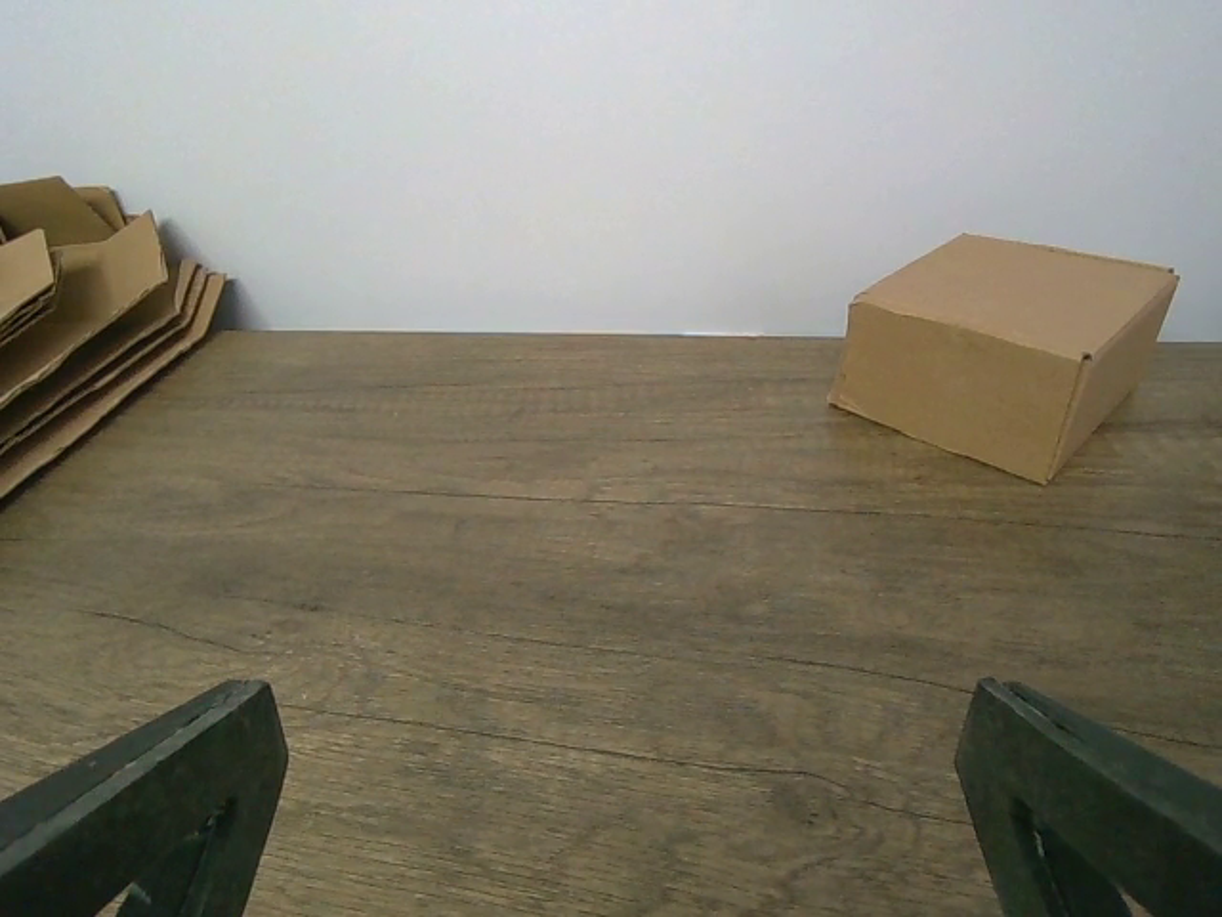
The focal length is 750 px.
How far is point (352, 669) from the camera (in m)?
0.26
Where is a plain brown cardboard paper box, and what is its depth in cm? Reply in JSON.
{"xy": [995, 348], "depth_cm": 30.2}
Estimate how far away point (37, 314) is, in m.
0.46
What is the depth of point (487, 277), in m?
0.50
